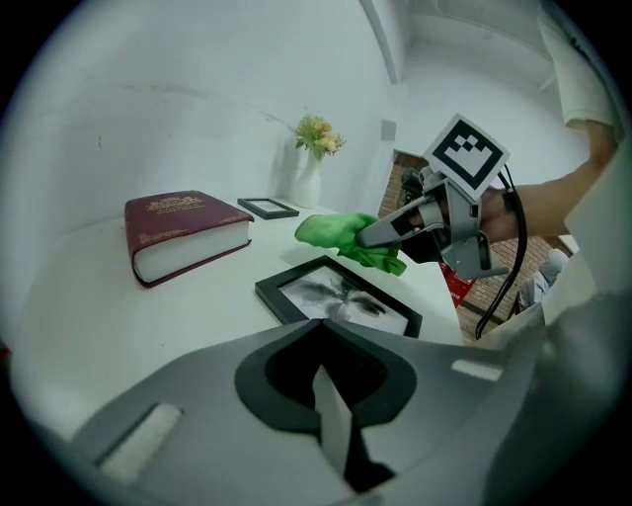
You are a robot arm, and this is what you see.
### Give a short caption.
Wiping down a tabletop display

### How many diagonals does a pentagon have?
A pentagon has five diagonals.

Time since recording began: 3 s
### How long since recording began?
3 seconds

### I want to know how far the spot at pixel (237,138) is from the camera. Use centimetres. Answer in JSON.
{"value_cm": 32.6}

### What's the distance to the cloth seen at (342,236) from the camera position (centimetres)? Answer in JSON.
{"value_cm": 18.4}

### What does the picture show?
A hand-held gripper holds a green cloth over a white table with a thick dark red book, black picture frames and a vase of flowers.

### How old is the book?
Can't tell from the photo.

